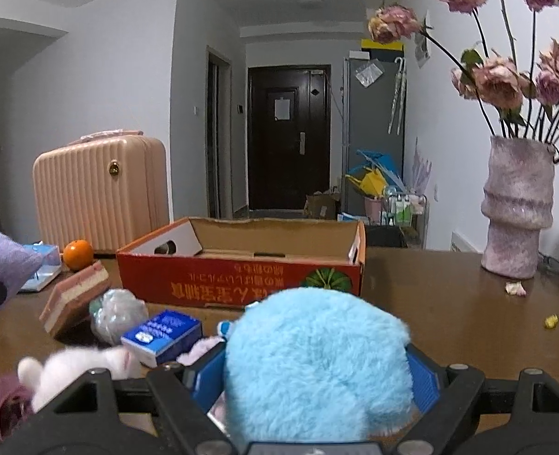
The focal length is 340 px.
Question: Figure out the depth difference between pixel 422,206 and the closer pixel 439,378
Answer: 1.88 m

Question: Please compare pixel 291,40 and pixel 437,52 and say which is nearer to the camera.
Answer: Pixel 437,52

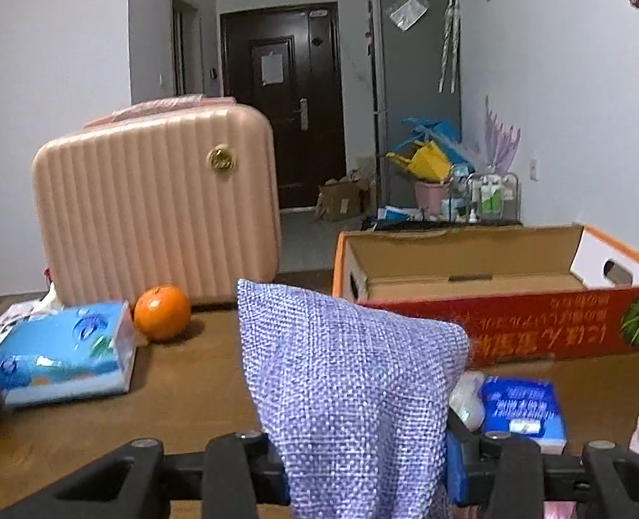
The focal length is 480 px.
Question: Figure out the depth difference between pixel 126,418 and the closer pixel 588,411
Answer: 0.06 m

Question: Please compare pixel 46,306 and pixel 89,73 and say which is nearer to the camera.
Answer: Pixel 46,306

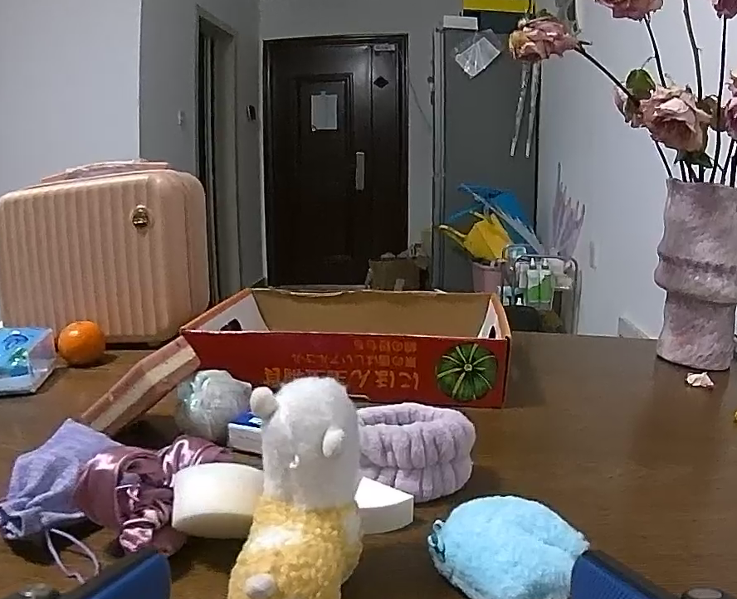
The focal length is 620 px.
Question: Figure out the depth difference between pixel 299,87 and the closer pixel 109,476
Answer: 4.64 m

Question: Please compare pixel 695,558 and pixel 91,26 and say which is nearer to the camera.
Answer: Pixel 695,558

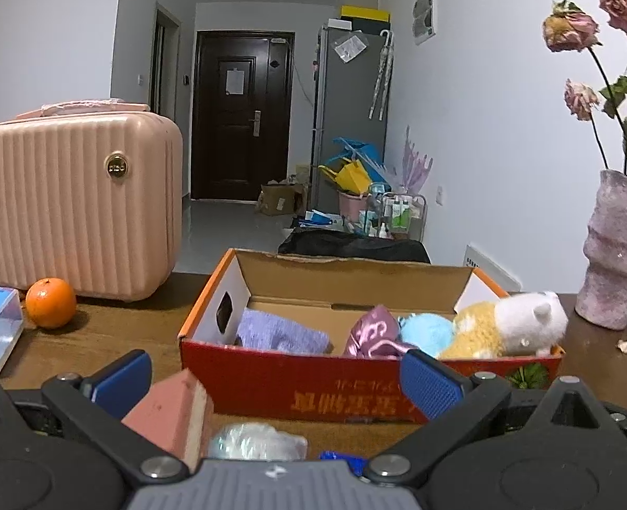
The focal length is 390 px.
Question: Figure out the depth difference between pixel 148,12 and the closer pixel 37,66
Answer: 0.52 m

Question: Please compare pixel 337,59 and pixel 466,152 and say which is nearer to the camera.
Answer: Pixel 466,152

